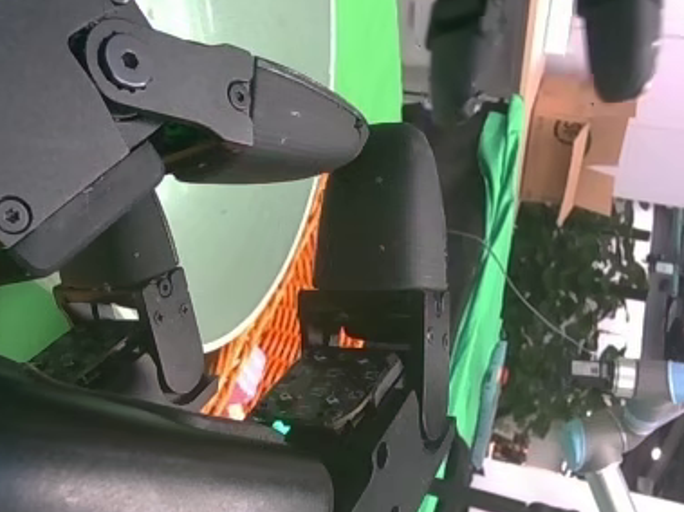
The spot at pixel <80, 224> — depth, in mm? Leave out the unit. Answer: 102
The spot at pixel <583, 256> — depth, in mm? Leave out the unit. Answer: 4306
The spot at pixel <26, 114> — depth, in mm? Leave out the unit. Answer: 92
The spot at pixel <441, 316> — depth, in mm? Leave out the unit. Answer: 152
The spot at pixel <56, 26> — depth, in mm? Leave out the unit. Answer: 97
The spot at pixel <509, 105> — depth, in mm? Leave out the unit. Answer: 1348
